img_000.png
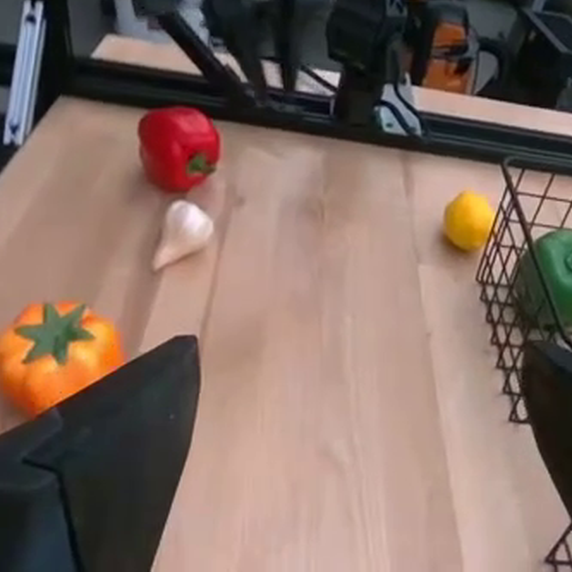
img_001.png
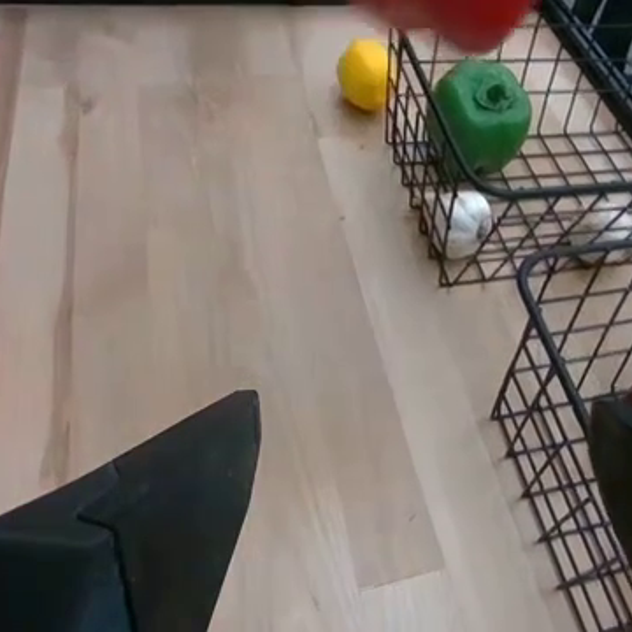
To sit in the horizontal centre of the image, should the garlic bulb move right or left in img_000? right
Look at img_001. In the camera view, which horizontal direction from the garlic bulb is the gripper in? left
